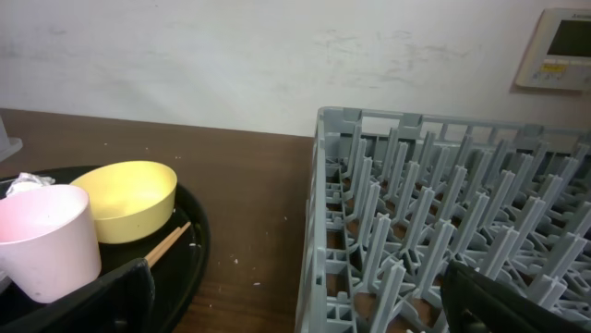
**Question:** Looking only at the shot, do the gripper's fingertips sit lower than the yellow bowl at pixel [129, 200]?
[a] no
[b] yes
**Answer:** b

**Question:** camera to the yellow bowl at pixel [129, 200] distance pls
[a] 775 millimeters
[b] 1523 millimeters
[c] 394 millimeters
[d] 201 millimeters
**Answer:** c

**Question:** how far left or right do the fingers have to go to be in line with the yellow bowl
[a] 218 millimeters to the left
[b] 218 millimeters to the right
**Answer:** a

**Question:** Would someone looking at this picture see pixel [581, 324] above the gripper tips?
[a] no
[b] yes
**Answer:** a

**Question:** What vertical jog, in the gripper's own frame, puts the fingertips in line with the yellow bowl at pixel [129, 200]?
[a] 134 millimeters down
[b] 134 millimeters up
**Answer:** a

